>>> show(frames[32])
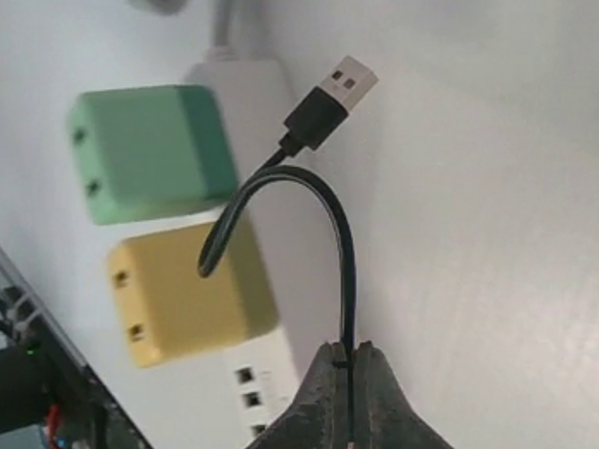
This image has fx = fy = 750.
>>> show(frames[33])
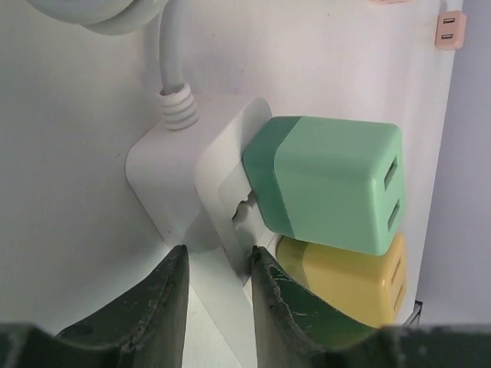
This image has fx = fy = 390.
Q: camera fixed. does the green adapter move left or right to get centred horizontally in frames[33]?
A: Left.
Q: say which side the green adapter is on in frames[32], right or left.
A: Left.
